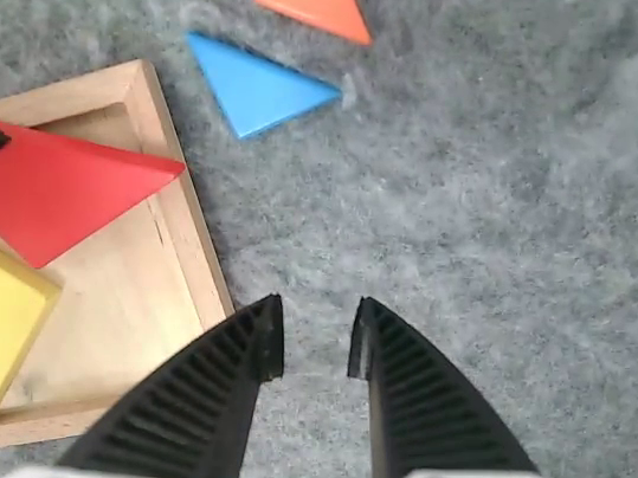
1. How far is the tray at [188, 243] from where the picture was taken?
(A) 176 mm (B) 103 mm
A
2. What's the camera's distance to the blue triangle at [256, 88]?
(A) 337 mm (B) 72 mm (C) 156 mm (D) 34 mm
C
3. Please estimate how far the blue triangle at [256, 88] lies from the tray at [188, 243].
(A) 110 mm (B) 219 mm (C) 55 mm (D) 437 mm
C
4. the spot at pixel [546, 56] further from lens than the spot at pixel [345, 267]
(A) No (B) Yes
A
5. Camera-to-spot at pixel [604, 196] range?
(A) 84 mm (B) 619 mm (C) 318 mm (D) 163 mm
D
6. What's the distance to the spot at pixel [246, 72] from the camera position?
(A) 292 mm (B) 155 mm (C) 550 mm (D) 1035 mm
B
